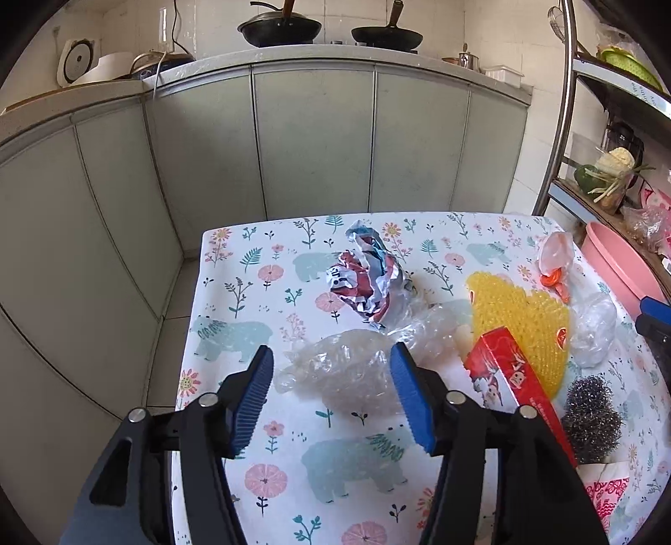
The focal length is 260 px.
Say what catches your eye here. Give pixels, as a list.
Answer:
- clear plastic wrapper [340,377]

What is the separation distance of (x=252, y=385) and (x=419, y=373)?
0.206 feet

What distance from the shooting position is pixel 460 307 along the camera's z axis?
200mm

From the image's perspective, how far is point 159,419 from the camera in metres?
0.07

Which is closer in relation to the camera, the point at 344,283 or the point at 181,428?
the point at 181,428

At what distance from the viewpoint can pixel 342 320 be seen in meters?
0.19

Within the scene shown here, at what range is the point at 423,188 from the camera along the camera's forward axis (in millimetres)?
984

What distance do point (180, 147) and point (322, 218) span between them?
2.484 feet

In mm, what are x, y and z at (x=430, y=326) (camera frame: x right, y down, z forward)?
(53, 23, 135)

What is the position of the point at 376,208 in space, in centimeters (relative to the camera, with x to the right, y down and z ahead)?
(16.9, -31.5, 101.4)

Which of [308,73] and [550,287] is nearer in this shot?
[550,287]

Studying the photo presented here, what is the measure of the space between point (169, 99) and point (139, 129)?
0.14 metres

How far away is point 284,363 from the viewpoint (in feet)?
0.54

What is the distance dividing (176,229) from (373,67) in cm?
94.2

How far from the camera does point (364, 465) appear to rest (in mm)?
116

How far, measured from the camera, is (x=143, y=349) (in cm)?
58.4

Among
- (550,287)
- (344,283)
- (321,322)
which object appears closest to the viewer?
(344,283)

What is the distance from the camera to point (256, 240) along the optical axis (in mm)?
250
